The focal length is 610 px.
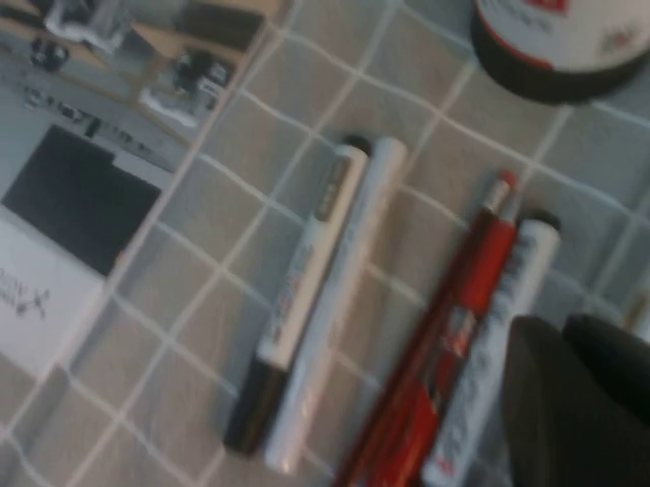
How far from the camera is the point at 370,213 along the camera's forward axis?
0.27m

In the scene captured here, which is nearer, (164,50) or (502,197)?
(502,197)

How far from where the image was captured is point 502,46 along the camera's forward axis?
26.7 centimetres

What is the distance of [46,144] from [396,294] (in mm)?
197

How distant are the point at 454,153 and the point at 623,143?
73 millimetres

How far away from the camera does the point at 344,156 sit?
0.27 meters

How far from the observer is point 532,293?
10.07 inches

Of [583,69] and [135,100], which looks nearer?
[583,69]

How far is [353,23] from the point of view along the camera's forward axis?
0.31 metres

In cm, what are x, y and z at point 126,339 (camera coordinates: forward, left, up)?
(28.3, 8.7, -4.1)

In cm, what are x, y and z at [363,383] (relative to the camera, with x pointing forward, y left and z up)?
(26.3, -2.0, -5.7)

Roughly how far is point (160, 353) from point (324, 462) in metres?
0.09

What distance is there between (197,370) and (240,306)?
34 millimetres

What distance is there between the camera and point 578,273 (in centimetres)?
26.0

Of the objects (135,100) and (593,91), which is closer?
(593,91)

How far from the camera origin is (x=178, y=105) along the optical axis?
310 millimetres

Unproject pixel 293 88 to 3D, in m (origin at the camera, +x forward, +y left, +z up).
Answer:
(0.303, 0.012, 0.080)

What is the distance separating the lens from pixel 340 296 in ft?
0.87

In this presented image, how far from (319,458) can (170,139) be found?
16.7 centimetres

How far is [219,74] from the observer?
1.019 ft

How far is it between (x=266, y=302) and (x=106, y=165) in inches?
4.35
